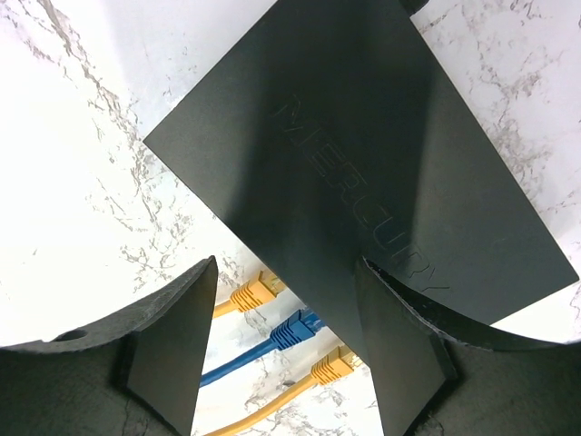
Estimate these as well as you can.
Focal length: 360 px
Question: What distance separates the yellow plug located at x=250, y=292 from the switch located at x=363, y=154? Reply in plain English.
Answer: Measured point to point, the yellow plug located at x=250, y=292 and the switch located at x=363, y=154 are 8.5 centimeters apart.

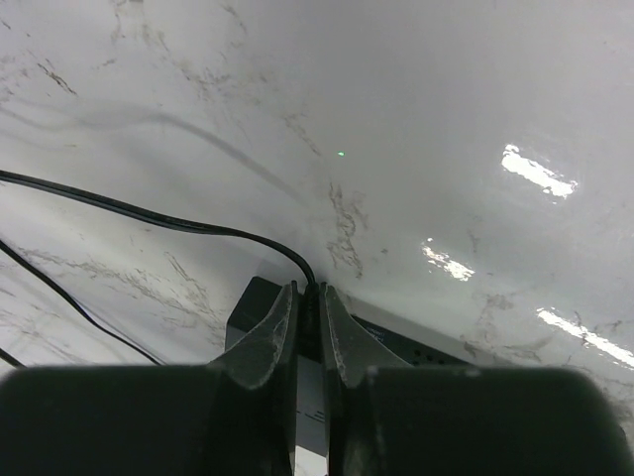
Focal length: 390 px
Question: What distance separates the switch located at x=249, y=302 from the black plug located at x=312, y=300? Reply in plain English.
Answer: Measured point to point, the switch located at x=249, y=302 and the black plug located at x=312, y=300 are 2.6 centimeters apart.

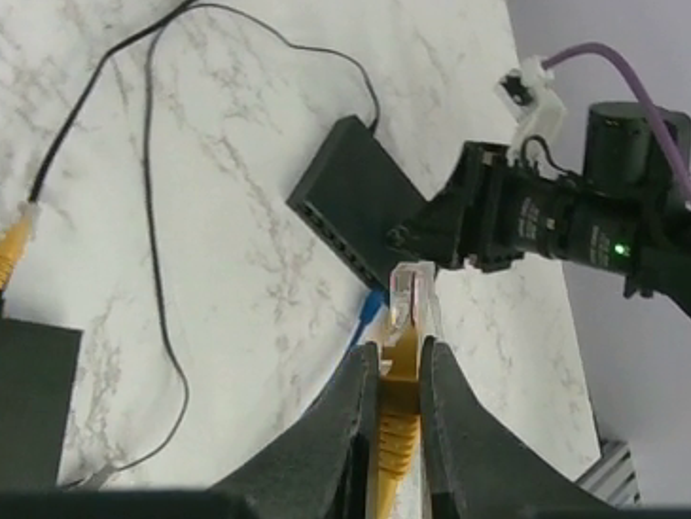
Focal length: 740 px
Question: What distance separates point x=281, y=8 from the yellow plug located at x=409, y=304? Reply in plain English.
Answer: Measured point to point, point x=281, y=8 and the yellow plug located at x=409, y=304 are 52.8 centimeters apart.

